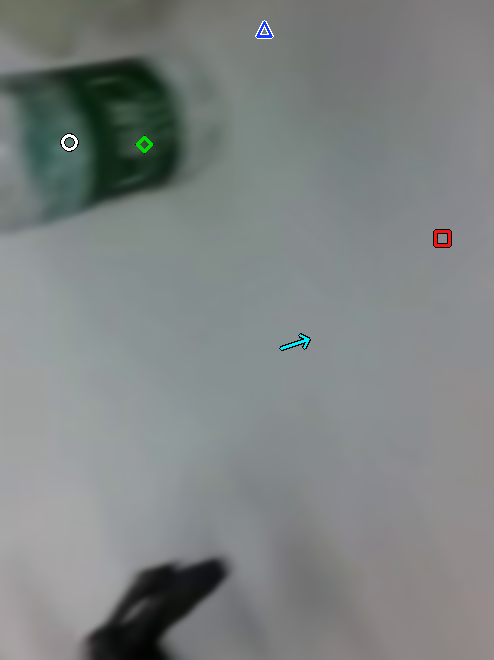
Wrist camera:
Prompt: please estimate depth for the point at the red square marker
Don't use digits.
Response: Three hundred forty-three millimetres

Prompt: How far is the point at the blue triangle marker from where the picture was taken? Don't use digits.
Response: Three hundred sixty-seven millimetres

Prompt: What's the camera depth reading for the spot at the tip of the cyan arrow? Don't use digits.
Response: Four hundred six millimetres

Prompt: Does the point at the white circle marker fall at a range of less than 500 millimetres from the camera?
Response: Yes

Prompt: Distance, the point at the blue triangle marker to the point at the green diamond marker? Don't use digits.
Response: Seventy millimetres

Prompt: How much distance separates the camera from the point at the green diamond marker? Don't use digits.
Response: Three hundred fifty-nine millimetres

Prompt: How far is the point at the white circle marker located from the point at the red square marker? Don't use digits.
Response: One hundred forty-five millimetres

